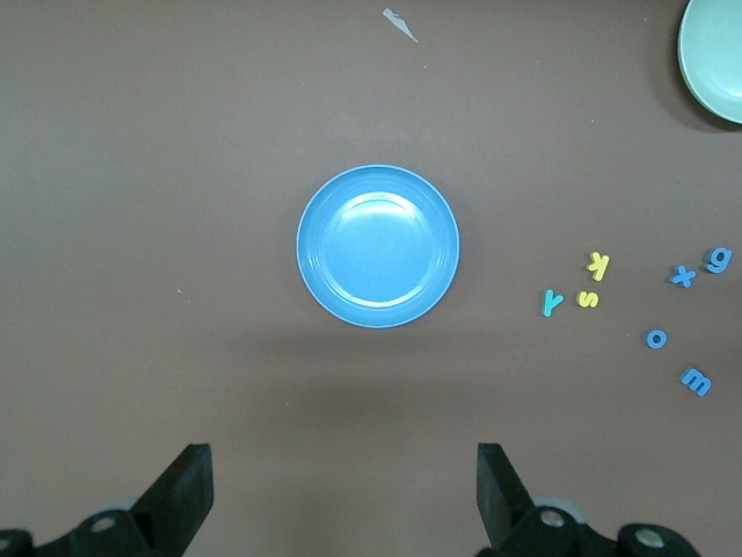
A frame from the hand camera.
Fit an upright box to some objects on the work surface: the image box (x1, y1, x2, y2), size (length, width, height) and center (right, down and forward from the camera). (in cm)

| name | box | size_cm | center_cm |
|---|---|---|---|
| blue plate | [297, 165, 459, 328] | [19.3, 19.2, 2.0] | [0.8, -3.8, 55.9] |

